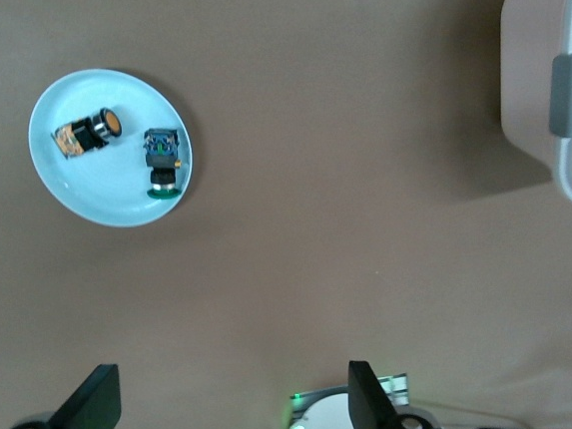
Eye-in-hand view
does the gripper need to shift left to line up with the white box @ x=536, y=80
Answer: no
Along the gripper's pointing direction, would the white box @ x=536, y=80 lie beyond a 0.1 metres advance?
Answer: yes
Find how much the white box @ x=536, y=80 is above or below the end effector axis, per the wrist camera. Report lengths in m. Positive means down.
Answer: -0.17
